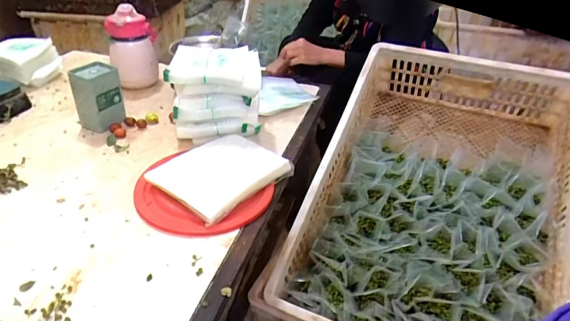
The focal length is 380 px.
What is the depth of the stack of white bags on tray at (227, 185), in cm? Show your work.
Edges: (143, 176), (292, 171)
True size: about 26.6 cm
Size in the image = sqrt((292 - 143)^2 + (176 - 171)^2) = 149 px
Depth = focal length * true size / size in the image = 380 * 26.6 / 149 = 67.8 cm
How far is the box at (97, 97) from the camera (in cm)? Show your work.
Edges: (89, 63), (107, 131)
True size: about 14.6 cm
Size in the image = sqrt((107 - 89)^2 + (131 - 63)^2) = 70 px
Depth = focal length * true size / size in the image = 380 * 14.6 / 70 = 79.3 cm
